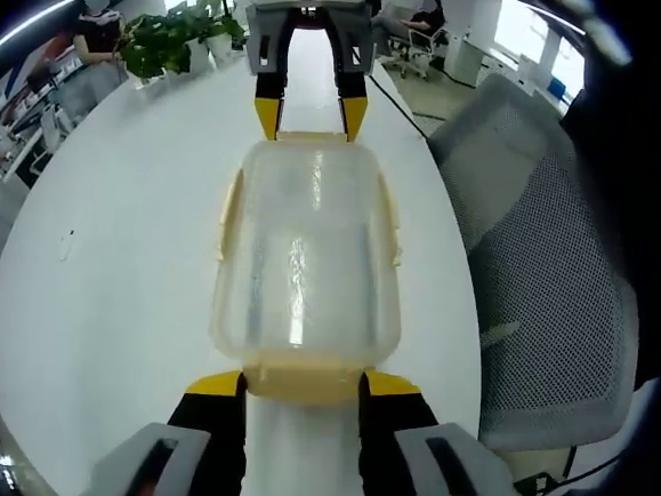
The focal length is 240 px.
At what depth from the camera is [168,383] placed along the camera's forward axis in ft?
0.53

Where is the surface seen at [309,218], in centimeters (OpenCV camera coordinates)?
(-1.7, -2.4, 20.2)

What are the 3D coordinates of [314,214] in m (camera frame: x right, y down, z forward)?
(-0.013, -0.028, 0.203)

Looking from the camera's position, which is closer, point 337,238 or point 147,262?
point 337,238

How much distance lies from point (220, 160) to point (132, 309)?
0.736 feet

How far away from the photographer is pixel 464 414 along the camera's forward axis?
165 mm

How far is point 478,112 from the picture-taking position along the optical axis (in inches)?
10.44

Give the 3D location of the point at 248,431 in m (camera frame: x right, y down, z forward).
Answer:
(-0.067, 0.154, 0.152)

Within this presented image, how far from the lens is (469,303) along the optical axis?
220mm

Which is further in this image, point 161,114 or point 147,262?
point 161,114

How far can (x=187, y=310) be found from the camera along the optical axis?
0.653ft

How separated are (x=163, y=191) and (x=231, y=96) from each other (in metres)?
0.27

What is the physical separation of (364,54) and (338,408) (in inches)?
11.16

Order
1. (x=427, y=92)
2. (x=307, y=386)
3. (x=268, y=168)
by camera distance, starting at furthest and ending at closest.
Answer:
1. (x=427, y=92)
2. (x=268, y=168)
3. (x=307, y=386)

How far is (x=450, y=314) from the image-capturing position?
213 millimetres

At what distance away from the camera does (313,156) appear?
206 mm

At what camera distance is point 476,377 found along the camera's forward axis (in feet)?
0.60

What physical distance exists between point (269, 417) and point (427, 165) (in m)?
0.36

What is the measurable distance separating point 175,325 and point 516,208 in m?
0.39

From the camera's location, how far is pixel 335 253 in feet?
0.63

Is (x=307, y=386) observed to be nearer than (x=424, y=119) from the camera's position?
Yes

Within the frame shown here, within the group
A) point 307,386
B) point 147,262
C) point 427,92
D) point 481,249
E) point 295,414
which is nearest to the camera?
point 307,386

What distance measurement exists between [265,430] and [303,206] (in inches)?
7.68
